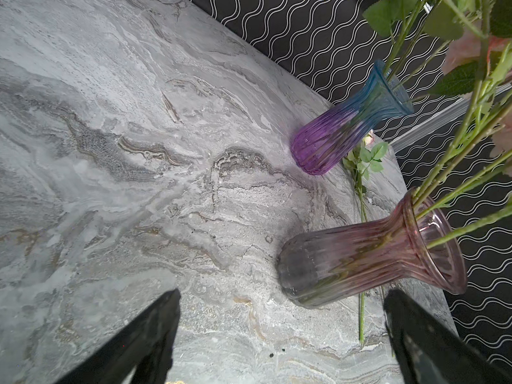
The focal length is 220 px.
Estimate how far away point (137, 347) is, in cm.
6.9
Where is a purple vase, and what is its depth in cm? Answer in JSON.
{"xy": [325, 139], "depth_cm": 41.7}
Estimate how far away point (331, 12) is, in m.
0.547
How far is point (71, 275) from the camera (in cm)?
19.7
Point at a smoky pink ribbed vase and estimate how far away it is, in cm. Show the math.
Position in the image: (336, 262)
Endpoints: (278, 258), (455, 240)
Apparent span = √((455 - 278)² + (258 - 240)²) = 178 px
Actual span ≈ 22.2 cm
Distance from the camera = focal length · actual span / apparent span = 220 · 22.2 / 178 = 27.4 cm
